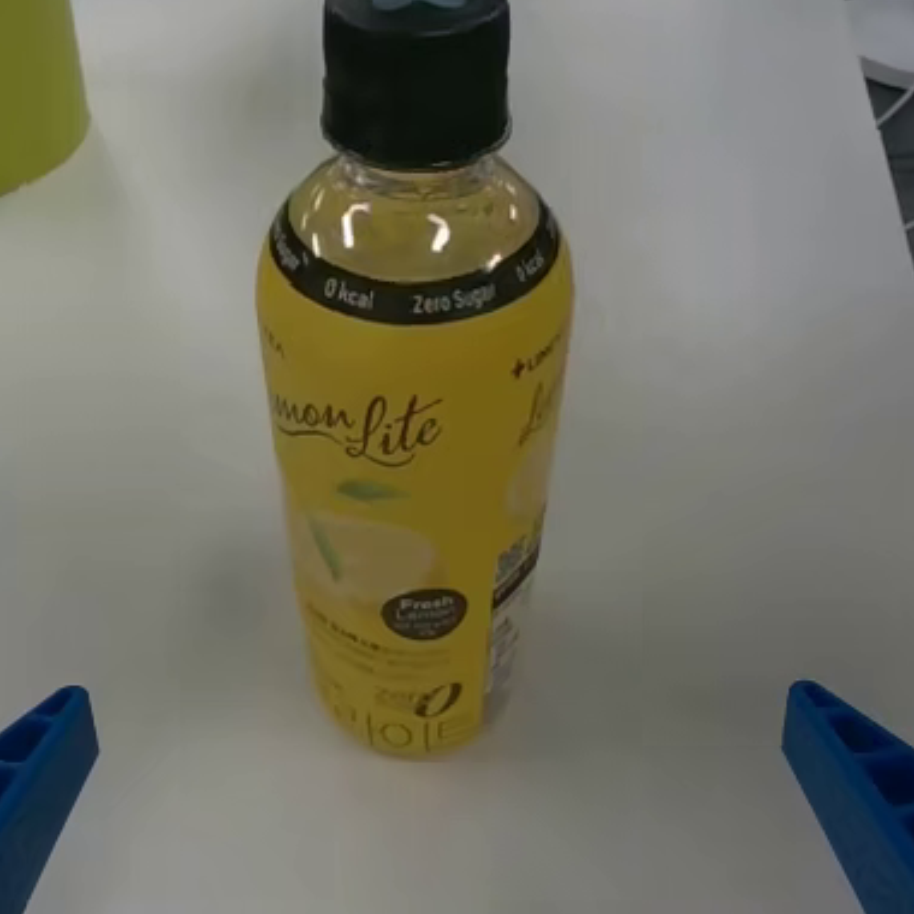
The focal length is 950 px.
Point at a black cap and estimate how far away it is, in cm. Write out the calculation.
Position in the image: (417, 66)
Endpoints: (325, 66), (508, 66)
Span in the image = 508 - 325 = 183 px
Actual span ~ 2.9 cm
Depth = focal length * actual span / span in the image = 950 * 2.9 / 183 = 15.1 cm
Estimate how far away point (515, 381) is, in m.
0.17
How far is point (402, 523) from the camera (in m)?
0.19
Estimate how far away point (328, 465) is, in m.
0.19
